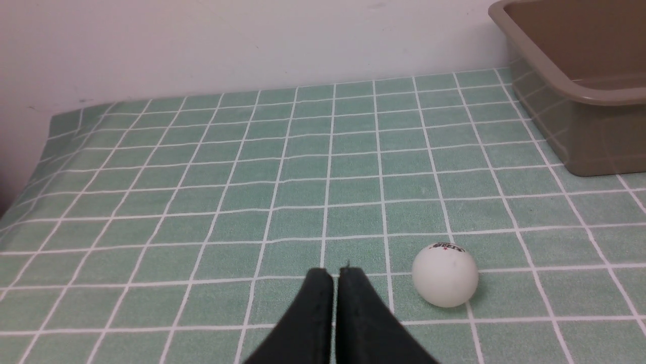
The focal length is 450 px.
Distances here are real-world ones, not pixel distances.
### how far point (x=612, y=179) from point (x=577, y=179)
Around 2.6 centimetres.

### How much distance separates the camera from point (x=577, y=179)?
Around 37.2 centimetres.

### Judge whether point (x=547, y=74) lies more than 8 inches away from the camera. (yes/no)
Yes.

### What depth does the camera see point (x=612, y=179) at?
Around 36.8 centimetres.

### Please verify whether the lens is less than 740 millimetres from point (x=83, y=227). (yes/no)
Yes.

